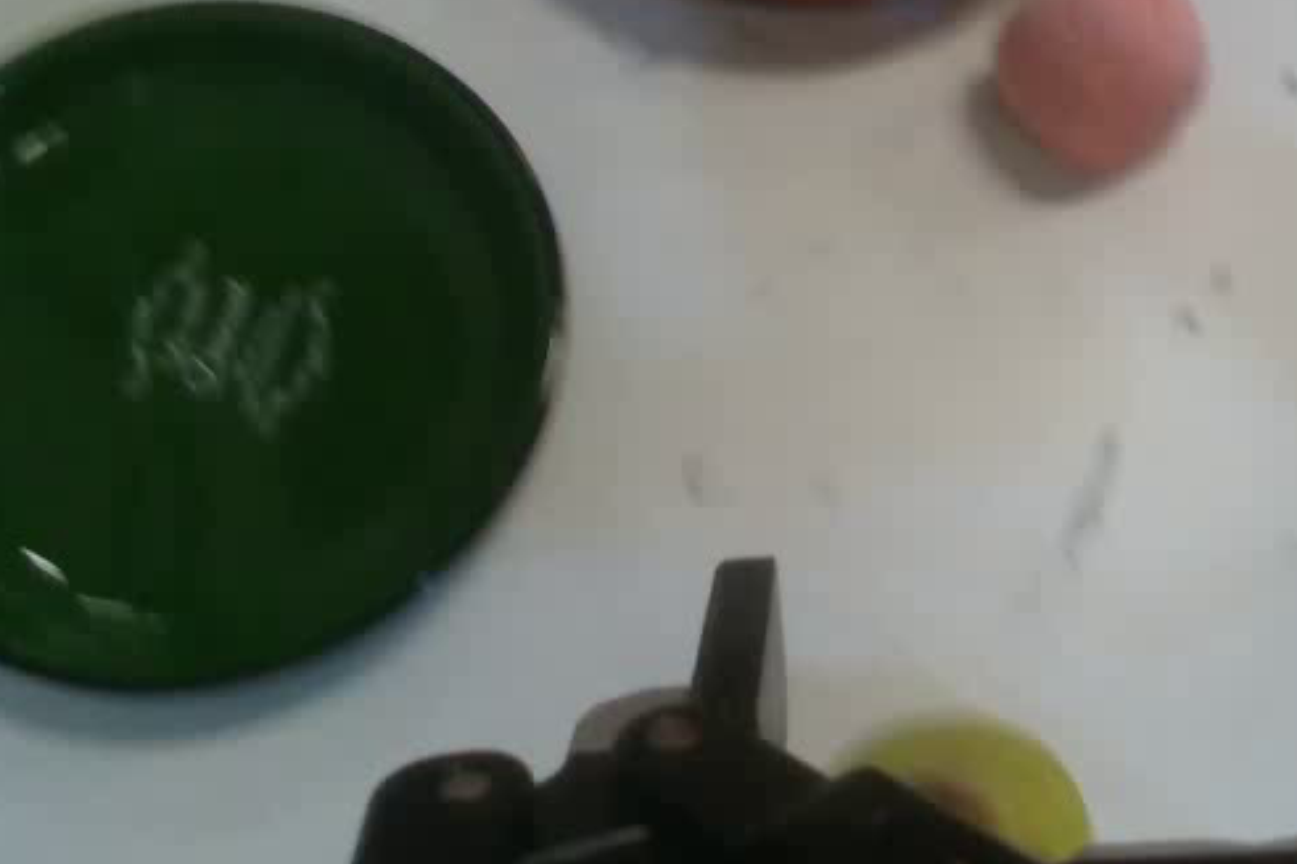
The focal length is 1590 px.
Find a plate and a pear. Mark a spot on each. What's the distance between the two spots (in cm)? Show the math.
Plate: at (249, 342), depth ≈ 52.0 cm
Pear: at (983, 783), depth ≈ 47.6 cm
Difference across the image ≈ 26.7 cm
Depth difference = 52.0 - 47.6 = 4.4 cm
Distance = √(difference across the image² + depth difference²) = √(26.7² + 4.4²) = 27.1 cm
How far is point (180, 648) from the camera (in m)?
0.472
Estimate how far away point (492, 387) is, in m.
0.515
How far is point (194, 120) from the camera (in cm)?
53.7
